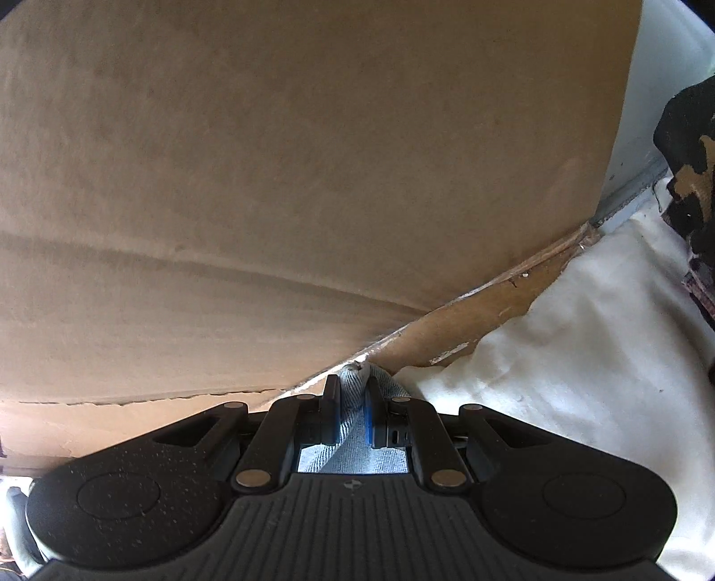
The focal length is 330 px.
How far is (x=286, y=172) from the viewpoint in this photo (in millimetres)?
66

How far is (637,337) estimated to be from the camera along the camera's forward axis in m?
0.105

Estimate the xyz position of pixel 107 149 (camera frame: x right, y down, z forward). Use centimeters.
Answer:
(-4.3, -2.8, 4.2)

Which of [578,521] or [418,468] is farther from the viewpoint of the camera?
[418,468]

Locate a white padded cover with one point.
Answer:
(559, 358)

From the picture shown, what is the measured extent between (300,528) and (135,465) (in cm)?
3.8

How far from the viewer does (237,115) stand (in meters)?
0.050

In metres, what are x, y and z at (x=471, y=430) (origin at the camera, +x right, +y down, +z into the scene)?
(0.030, 0.032, 0.077)

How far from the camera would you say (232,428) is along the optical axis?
7.6 centimetres

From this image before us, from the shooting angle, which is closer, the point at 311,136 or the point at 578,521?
the point at 578,521

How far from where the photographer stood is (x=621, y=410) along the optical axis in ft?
0.342

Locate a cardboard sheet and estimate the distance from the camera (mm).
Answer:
(291, 157), 63 mm

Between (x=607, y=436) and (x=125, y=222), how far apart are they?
182mm

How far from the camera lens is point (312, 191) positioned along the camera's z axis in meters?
0.074

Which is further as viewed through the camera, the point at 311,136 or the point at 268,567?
the point at 311,136

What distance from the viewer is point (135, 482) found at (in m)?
0.048

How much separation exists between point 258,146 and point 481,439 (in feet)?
0.264

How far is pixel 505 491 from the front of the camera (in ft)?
0.166
